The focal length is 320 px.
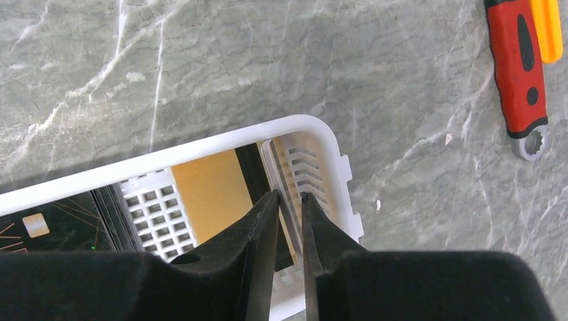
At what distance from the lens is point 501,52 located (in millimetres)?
223

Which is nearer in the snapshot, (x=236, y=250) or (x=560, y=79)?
(x=236, y=250)

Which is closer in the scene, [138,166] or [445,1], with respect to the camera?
[138,166]

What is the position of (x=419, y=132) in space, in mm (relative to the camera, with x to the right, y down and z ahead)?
(98, -20, 228)

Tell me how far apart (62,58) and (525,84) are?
297mm

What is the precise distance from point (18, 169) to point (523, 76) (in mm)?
323

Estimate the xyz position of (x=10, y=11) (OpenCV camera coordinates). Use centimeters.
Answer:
(-12.9, -7.0, 15.7)

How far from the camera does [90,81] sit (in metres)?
0.171

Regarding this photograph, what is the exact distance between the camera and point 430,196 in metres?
0.242

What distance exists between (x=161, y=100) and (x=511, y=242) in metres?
0.306

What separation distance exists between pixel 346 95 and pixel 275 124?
0.056m

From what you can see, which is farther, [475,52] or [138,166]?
[475,52]

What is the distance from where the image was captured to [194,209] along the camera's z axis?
0.185 m

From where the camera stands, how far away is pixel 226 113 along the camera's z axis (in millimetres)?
191

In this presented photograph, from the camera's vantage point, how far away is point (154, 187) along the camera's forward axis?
18.3cm

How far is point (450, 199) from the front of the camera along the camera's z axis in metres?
0.248

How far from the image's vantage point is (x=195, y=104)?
0.186m

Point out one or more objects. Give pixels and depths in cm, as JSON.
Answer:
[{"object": "gold-brown card", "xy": [210, 193], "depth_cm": 18.6}, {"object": "end wall", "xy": [330, 156], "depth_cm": 19.2}]
